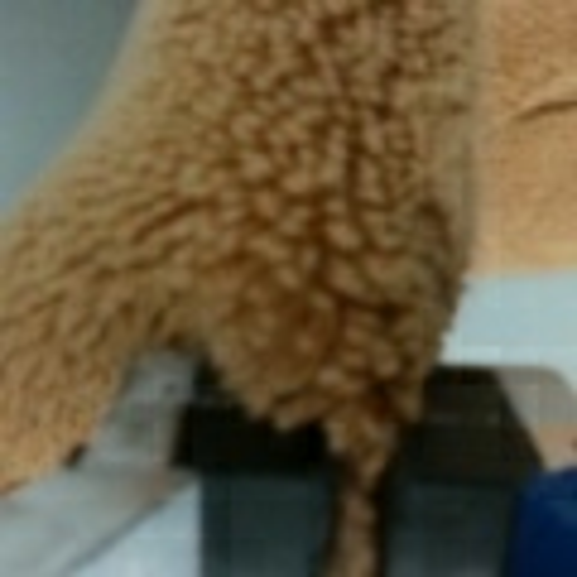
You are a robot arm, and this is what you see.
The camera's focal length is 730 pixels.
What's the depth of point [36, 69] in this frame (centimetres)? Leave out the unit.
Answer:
17.7
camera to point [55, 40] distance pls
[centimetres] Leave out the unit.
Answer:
17.5
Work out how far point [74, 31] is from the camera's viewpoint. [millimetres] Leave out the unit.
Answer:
173
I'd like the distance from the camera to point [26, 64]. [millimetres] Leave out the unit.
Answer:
177
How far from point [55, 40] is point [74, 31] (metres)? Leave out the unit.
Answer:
0.006
